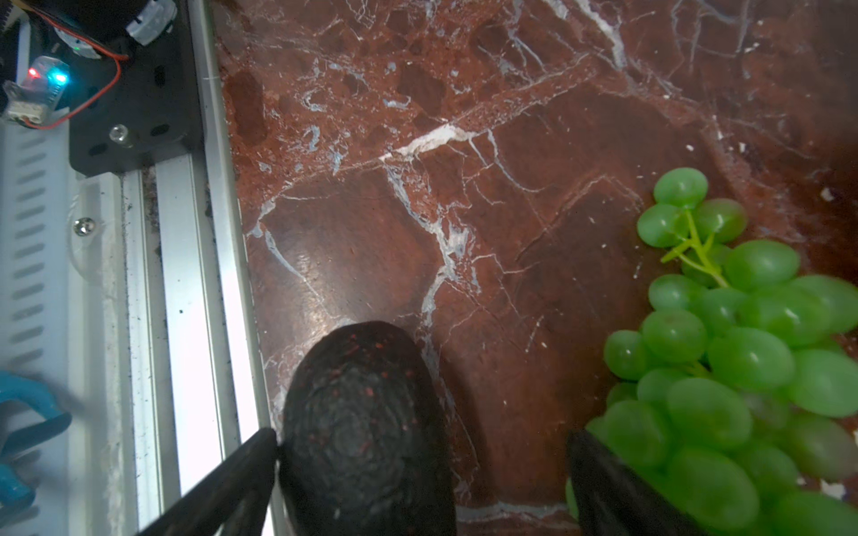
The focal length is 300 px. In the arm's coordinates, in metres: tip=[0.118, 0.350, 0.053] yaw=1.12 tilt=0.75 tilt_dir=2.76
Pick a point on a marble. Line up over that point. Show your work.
Marble: pixel (457, 140)
Going straight down, the gripper lands at: (414, 442)
Offset right in the picture ≈ 0.021 m
Offset up in the picture ≈ 0.133 m
Picture right, in the arm's axes = (cos(yaw), sin(yaw)) = (cos(1.12), sin(1.12)) = (0.436, 0.900)
Picture up, in the arm's axes = (-sin(yaw), cos(yaw)) = (-0.900, 0.436)
Move = offset right × picture right + offset up × picture up = 0.021 × (0.436, 0.900) + 0.133 × (-0.900, 0.436) = (-0.111, 0.077) m
New position = tip + move = (0.118, 0.350) + (-0.111, 0.077) = (0.007, 0.427) m
Distance to move = √((-0.111)² + 0.077²) = 0.135 m
Already lined up (within 0.02 m)? 0.135 ≥ 0.02, so no
